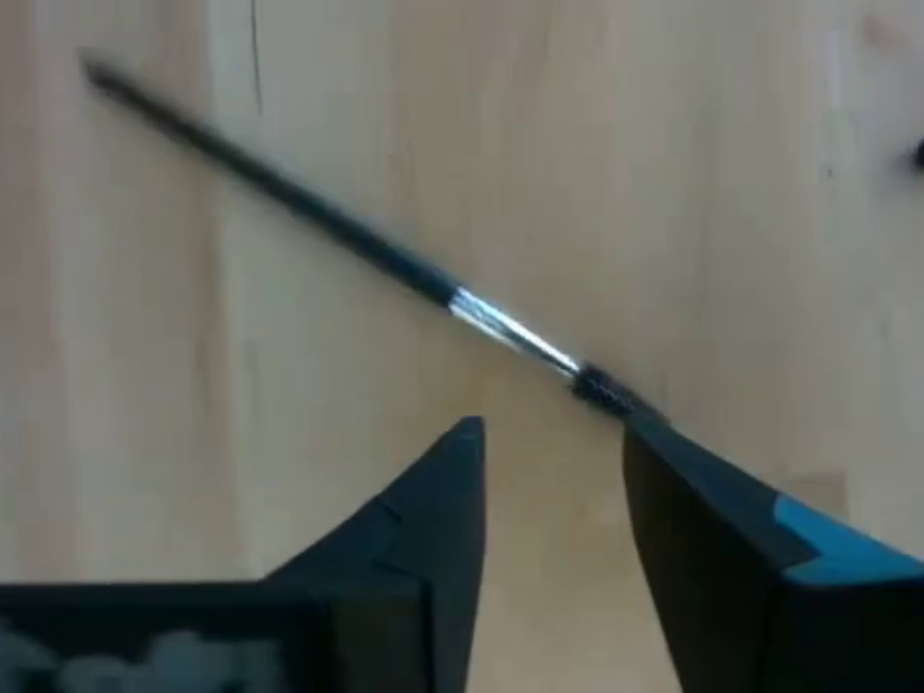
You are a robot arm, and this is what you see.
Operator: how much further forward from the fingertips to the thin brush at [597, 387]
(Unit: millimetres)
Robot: Around 22mm forward.
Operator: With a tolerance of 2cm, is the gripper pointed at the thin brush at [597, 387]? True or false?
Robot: True
